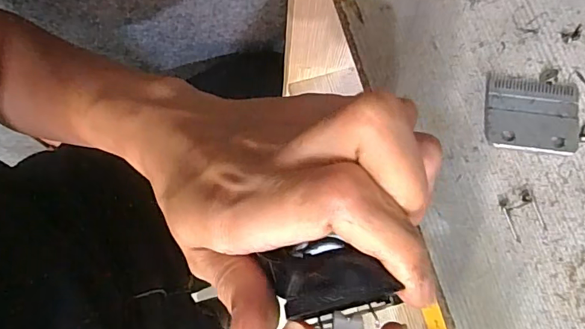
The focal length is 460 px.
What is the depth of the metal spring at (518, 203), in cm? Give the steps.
Opposite edges: (498, 195), (520, 242)
Physical span ~ 2.6 cm
Apparent span = sqrt((520 - 498)**2 + (242 - 195)**2) = 52 px
Distance = focal length * physical span / apparent span = 460 * 2.6 / 52 = 23.0 cm
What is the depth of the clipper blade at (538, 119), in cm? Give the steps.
Opposite edges: (484, 114), (578, 114)
Physical span ~ 5.0 cm
Apparent span = 578 - 484 = 94 px
Distance = focal length * physical span / apparent span = 460 * 5.0 / 94 = 24.5 cm
